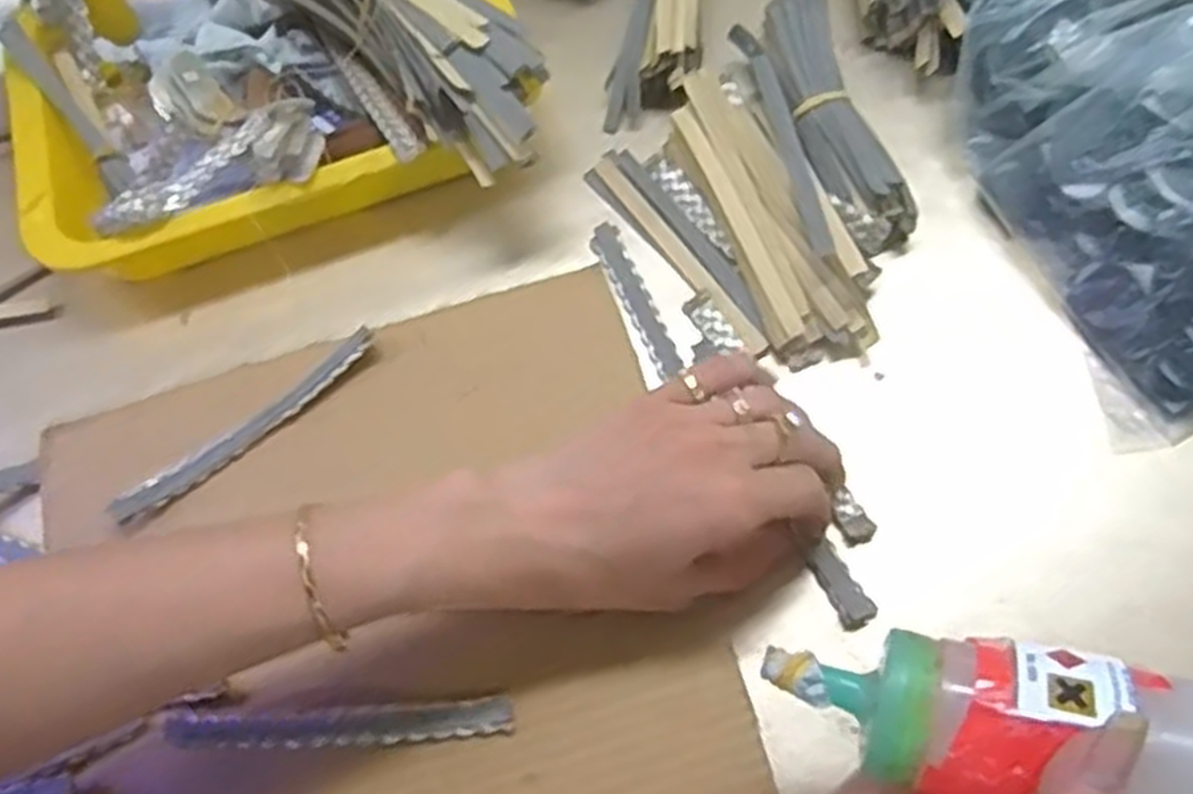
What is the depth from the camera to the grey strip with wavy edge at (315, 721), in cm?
38.1
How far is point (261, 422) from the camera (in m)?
0.44
